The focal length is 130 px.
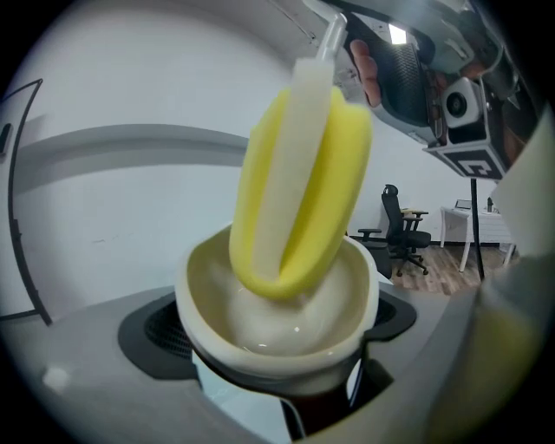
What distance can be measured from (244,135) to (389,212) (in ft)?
6.261

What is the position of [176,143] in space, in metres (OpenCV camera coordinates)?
(-0.621, -0.468, 0.615)

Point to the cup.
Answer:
(277, 325)

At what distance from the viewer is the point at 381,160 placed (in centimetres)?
207.2

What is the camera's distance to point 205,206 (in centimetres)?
77.7

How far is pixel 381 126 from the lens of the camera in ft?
6.212

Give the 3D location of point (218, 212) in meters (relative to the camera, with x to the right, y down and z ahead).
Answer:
(-0.401, -0.047, 0.847)

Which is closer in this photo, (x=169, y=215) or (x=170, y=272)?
(x=170, y=272)

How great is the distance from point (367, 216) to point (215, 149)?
9.506ft

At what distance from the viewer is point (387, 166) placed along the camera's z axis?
202.7cm

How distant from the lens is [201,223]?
2.489ft

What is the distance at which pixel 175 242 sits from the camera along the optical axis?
639 mm

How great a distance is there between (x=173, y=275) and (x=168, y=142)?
0.754 m

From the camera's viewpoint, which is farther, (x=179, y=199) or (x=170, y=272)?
(x=179, y=199)

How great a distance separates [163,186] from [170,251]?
14.63 inches

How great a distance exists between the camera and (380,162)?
2102 mm

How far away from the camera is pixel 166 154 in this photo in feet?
1.911

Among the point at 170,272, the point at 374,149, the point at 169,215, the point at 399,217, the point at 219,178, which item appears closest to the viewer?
the point at 170,272
